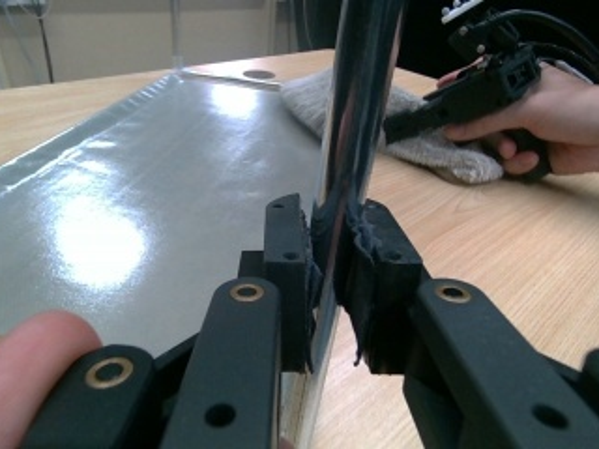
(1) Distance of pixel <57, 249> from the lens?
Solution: 24.7 centimetres
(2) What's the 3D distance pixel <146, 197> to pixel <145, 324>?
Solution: 12.8 centimetres
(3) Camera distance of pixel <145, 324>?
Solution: 20.7 centimetres
